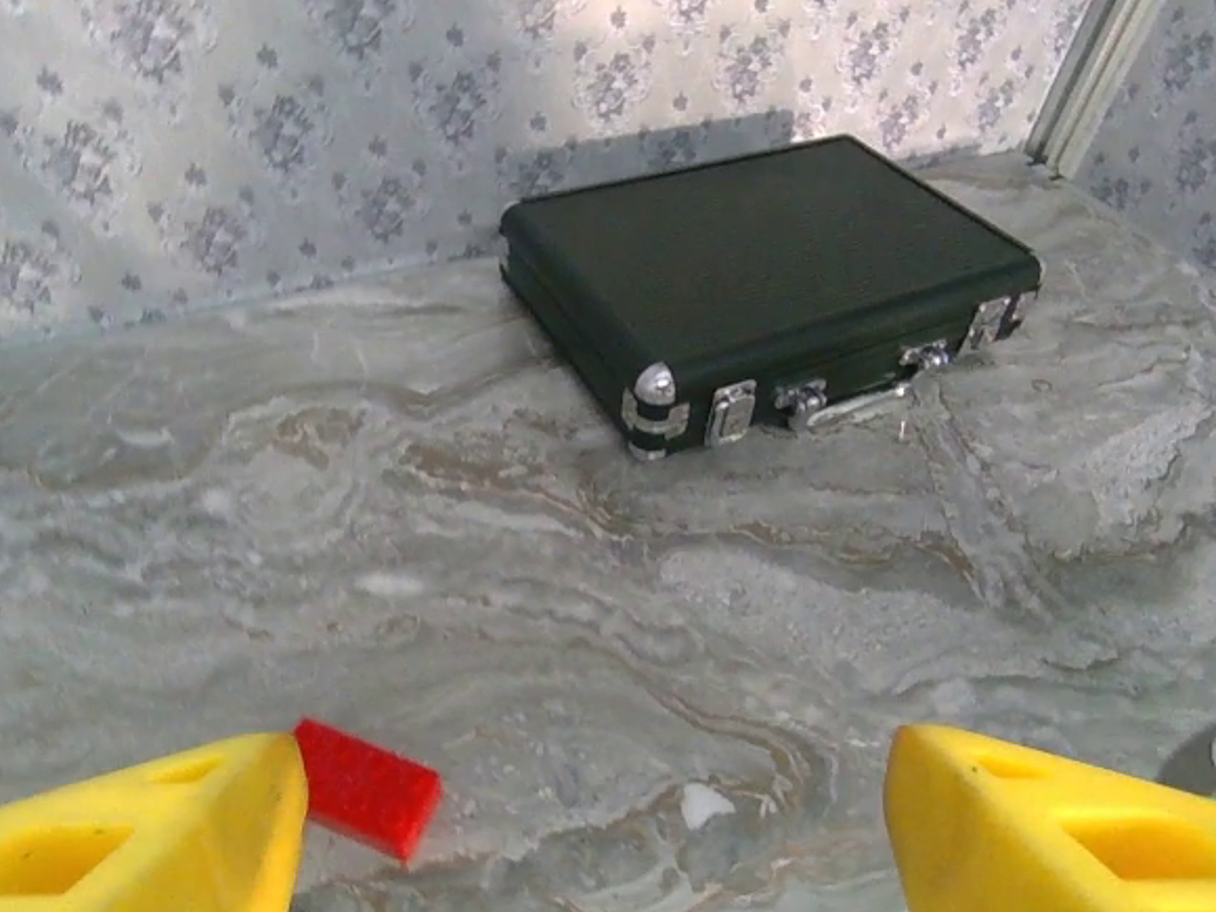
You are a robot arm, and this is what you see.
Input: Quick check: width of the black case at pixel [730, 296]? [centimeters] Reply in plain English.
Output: From the image, the width of the black case at pixel [730, 296] is estimated at 30.7 centimeters.
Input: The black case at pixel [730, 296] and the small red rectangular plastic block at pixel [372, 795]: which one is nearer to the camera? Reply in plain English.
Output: Between the black case at pixel [730, 296] and the small red rectangular plastic block at pixel [372, 795], the one that comes first in depth is the small red rectangular plastic block.
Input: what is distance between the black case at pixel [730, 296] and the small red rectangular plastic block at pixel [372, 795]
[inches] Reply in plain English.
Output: In the real scene, the black case at pixel [730, 296] and the small red rectangular plastic block at pixel [372, 795] are separated by 12.5 inches, point to point.
